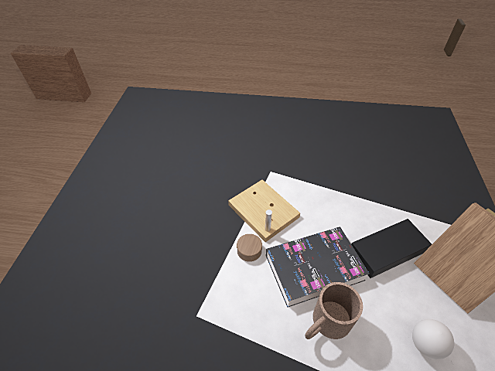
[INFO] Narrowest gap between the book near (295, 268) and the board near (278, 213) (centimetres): 3.3
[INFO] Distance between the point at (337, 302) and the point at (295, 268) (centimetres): 10.6
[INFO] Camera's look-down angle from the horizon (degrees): 49
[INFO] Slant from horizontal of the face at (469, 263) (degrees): 60
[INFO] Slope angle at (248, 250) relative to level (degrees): 1
